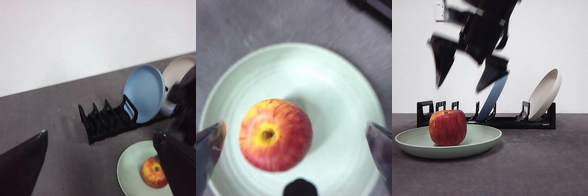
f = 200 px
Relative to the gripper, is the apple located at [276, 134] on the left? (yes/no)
Yes

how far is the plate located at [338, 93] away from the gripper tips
11.8cm from the fingertips.

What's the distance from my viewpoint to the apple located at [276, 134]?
That's 16.7cm.

